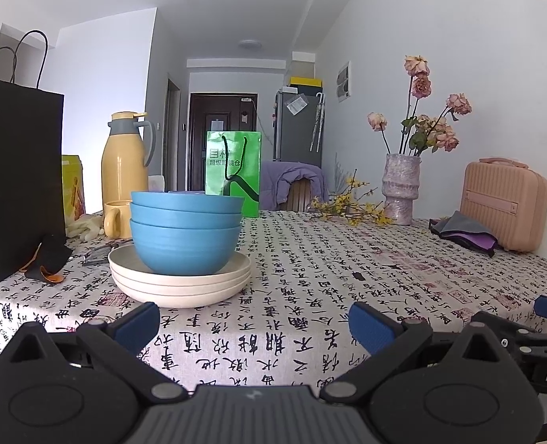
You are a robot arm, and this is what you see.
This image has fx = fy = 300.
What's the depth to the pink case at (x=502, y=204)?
I'd say 670 millimeters.

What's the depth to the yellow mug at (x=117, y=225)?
I'd say 601 millimeters.

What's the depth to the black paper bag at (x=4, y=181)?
I'd say 325 millimeters.

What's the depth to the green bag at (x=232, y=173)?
I'd say 917 millimeters.

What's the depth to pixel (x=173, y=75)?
I'd say 3704 millimeters.

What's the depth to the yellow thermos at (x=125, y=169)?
I'd say 714 millimeters.

